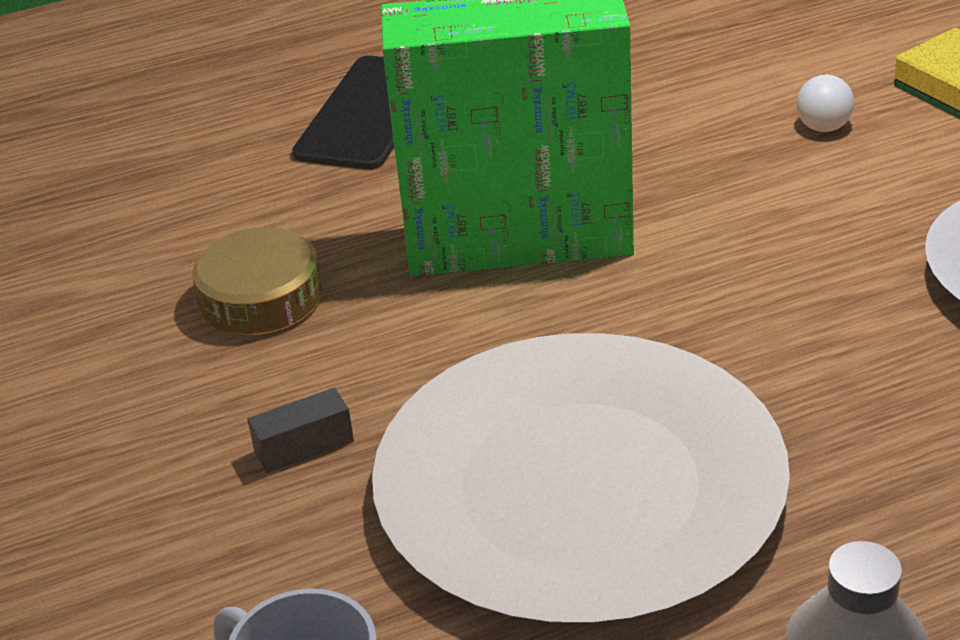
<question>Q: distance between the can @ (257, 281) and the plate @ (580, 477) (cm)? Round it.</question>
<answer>27 centimetres</answer>
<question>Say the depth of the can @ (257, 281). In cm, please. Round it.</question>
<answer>110 centimetres</answer>
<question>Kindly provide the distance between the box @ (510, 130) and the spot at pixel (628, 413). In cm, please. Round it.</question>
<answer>21 centimetres</answer>
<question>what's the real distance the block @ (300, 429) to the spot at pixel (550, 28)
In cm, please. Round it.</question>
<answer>30 centimetres</answer>
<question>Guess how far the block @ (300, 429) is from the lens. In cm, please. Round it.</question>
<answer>100 centimetres</answer>
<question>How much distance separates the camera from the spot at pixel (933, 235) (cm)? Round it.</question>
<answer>111 centimetres</answer>
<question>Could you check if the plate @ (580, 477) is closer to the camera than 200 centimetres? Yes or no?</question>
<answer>yes</answer>
